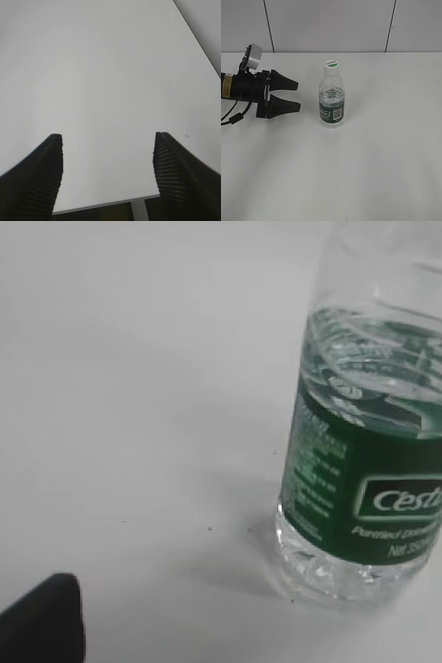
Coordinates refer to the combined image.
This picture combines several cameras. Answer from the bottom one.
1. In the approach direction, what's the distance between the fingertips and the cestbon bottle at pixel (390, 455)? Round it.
5 cm.
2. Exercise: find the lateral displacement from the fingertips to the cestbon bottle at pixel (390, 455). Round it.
Close to 3 cm to the right.
